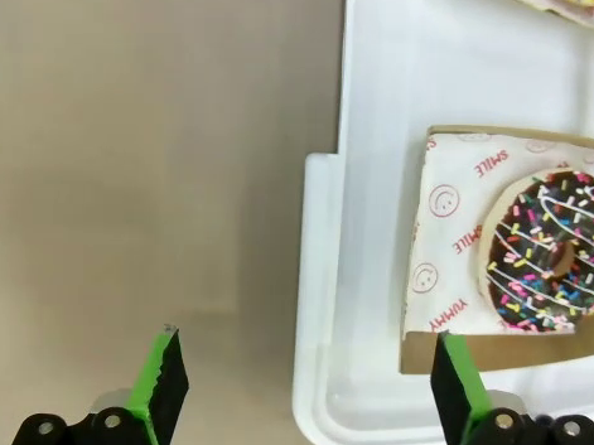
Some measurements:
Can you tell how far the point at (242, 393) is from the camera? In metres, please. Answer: 0.279 metres
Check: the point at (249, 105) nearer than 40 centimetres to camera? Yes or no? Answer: yes
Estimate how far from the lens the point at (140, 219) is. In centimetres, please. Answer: 24.6 centimetres
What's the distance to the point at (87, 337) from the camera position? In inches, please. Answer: 10.4 inches
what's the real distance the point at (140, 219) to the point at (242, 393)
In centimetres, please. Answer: 12.8 centimetres
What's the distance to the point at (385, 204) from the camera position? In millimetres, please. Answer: 239 millimetres
